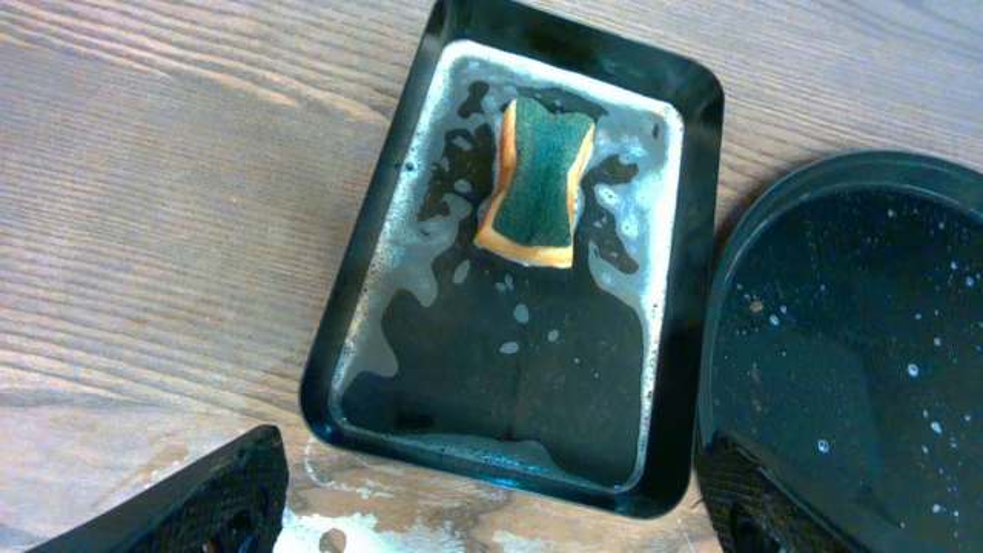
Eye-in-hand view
In camera coordinates, the sponge at (547, 140) has a depth of 284 millimetres.
Pointing the fingers straight at the sponge at (547, 140) calls for a shift of 30 millimetres to the right and 17 millimetres up.
